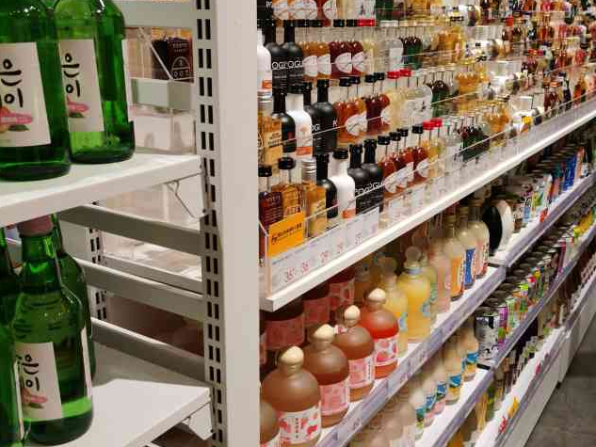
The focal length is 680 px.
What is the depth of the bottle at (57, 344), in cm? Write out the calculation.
Opposite edges: (37, 218), (66, 443)
Real size ≈ 21.1 cm
Apparent size = √((66 - 37)² + (443 - 218)²) = 227 px
Depth = focal length × real size / apparent size = 680 × 21.1 / 227 = 63.2 cm
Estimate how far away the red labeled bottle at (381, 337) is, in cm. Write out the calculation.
Opposite edges: (372, 290), (391, 372)
Real size ≈ 14.2 cm
Apparent size = √((391 - 372)² + (372 - 290)²) = 84 px
Depth = focal length × real size / apparent size = 680 × 14.2 / 84 = 115.0 cm
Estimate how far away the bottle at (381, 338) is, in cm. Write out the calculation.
Opposite edges: (372, 289), (392, 372)
Real size ≈ 14.2 cm
Apparent size = √((392 - 372)² + (372 - 289)²) = 85 px
Depth = focal length × real size / apparent size = 680 × 14.2 / 85 = 113.6 cm
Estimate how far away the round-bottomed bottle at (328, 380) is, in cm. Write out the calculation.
Opposite edges: (317, 328), (342, 419)
Real size ≈ 14.2 cm
Apparent size = √((342 - 317)² + (419 - 328)²) = 94 px
Depth = focal length × real size / apparent size = 680 × 14.2 / 94 = 102.7 cm
